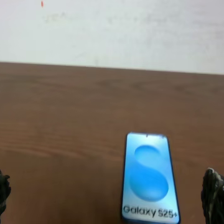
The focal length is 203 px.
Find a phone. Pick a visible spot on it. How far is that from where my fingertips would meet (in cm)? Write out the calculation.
Where the fingertips would meet: at (105, 183), depth ≈ 9.5 cm
Phone: at (149, 177), depth ≈ 29.7 cm
Forward = object depth - fingertip depth = 29.7 - 9.5 = 20.2 cm
Right of the fingertips ≈ 6.3 cm
Down from the fingertips ≈ 6.2 cm
Straight-line distance = sqrt(forward^2 + right^2 + down^2) = sqrt(20.2^2 + 6.3^2 + 6.2^2) = 22.0 cm
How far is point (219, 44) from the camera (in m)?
0.550
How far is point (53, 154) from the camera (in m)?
0.335
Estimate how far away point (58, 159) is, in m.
0.327
